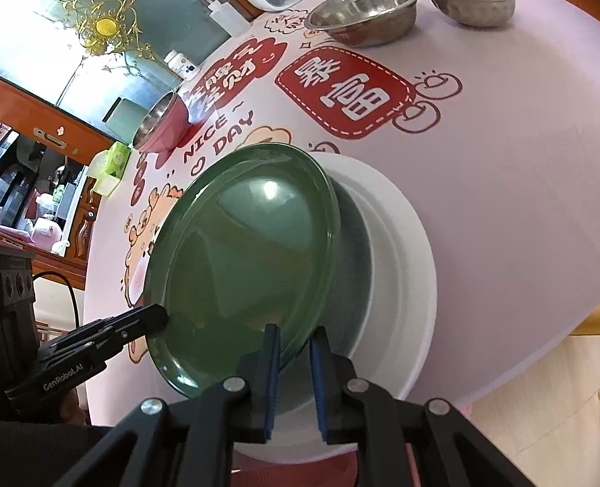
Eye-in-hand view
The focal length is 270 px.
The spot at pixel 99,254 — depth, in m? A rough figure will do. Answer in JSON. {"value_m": 0.50}
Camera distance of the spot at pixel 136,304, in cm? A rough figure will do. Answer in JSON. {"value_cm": 31}
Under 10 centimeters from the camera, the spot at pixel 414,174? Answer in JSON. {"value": false}
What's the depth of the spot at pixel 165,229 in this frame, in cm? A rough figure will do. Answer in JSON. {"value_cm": 21}
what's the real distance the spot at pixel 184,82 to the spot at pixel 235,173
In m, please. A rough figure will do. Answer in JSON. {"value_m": 0.65}
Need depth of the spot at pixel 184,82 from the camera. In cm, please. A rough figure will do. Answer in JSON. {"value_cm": 61}
